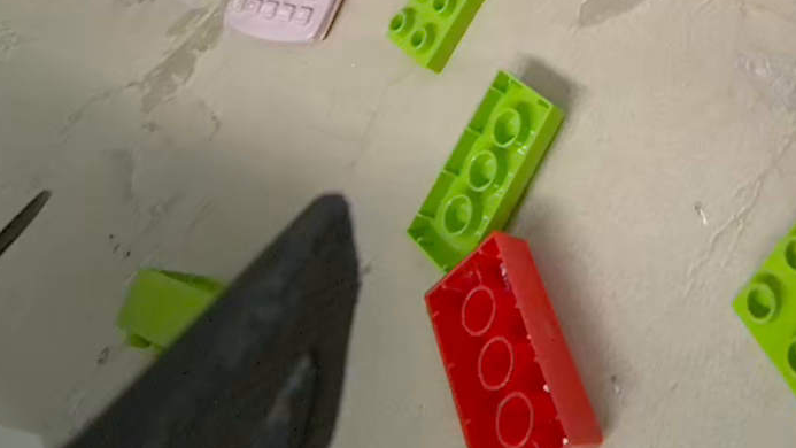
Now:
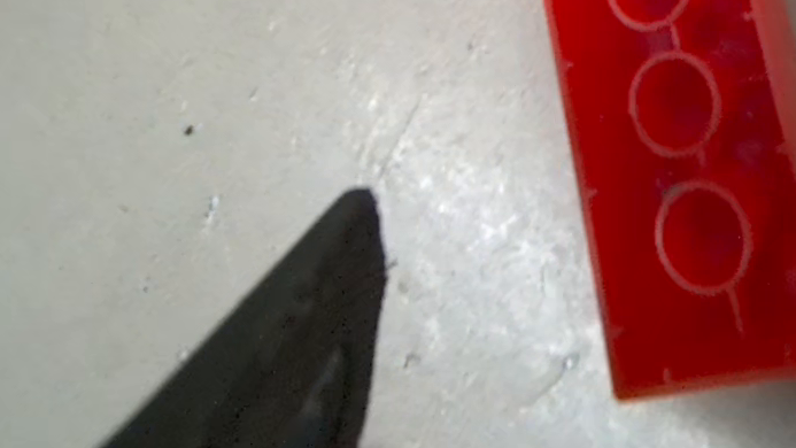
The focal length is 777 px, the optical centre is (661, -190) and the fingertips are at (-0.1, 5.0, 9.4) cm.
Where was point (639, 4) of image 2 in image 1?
[476, 323]
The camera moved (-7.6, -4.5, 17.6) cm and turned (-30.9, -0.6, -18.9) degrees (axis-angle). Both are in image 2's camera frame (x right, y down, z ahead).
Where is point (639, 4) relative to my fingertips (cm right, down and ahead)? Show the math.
Match in image 1: (476, 323)
Lens distortion: small, but non-square pixels can throw off triangulation
Depth by eye ≈ 11.2 cm
Right of the camera ≈ -0.3 cm
Down from the camera ≈ 2.6 cm
From the fingertips = (right, down, depth) - fingertips = (-0.3, 2.6, 11.2) - (-0.1, 5.0, 9.4) = (-0.2, -2.4, 1.8) cm
Would closing now pinch that exact spot? no
